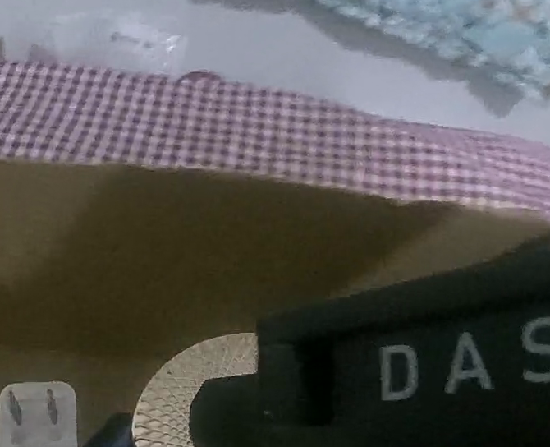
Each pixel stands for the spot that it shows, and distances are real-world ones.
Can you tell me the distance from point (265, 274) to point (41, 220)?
3.13 inches

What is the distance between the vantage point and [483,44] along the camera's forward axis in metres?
0.796

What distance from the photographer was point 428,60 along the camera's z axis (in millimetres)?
846

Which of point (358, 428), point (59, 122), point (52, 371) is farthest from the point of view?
point (59, 122)

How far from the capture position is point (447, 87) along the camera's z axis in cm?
87.6

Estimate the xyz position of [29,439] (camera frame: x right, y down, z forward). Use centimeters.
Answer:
(-7.9, 6.8, 18.0)

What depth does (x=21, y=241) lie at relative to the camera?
7.96 inches

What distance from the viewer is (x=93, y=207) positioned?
19.2cm

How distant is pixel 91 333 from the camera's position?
243mm

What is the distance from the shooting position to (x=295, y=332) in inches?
2.71

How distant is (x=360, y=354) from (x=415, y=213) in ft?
0.458

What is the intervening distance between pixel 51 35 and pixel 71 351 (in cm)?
72.1

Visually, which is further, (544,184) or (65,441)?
(544,184)

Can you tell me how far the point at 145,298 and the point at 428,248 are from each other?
10.4cm

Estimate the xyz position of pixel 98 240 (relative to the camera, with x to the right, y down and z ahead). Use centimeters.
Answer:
(-5.9, 0.5, 20.4)

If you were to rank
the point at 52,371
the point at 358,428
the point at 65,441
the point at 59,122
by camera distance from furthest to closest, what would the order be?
the point at 59,122 → the point at 52,371 → the point at 65,441 → the point at 358,428

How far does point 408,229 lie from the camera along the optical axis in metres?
0.201

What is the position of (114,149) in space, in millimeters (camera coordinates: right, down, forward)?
(-88, -42, 334)

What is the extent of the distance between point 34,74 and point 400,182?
0.233m

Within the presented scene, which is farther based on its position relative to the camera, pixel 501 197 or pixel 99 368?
pixel 501 197

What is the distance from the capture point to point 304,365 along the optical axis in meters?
0.069

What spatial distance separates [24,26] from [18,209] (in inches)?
29.89

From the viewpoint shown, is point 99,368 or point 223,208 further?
point 99,368
